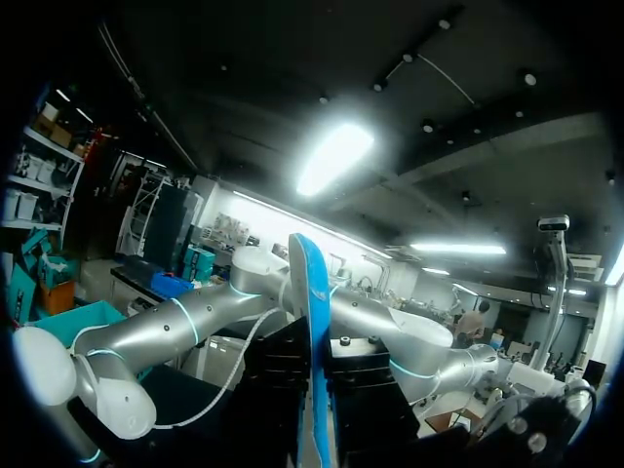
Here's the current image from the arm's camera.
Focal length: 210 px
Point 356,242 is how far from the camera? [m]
Roughly 4.557 metres from the viewpoint.

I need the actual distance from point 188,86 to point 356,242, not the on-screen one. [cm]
The distance is about 430.8 centimetres.

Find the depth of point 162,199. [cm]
Estimated at 142.5 centimetres.

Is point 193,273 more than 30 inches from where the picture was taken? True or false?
True

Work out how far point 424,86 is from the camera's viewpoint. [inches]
About 44.2 inches from the camera.

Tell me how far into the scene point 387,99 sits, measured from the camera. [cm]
Its depth is about 143.0 centimetres.

